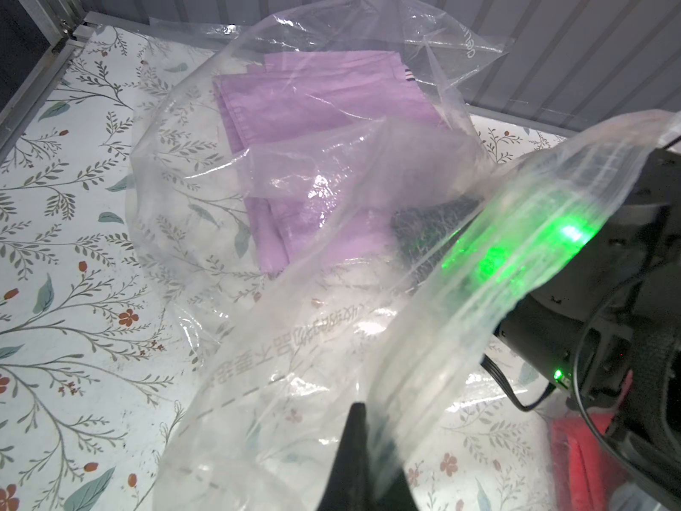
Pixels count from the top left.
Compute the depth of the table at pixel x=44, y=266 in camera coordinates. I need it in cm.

27.9 centimeters

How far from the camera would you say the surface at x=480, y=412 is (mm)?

274 millimeters

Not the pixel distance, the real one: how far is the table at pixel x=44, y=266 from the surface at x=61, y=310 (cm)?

4.4 centimeters

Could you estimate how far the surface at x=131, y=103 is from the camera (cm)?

35.5 centimeters

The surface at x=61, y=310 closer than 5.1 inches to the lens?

No

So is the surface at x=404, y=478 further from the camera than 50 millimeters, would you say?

Yes

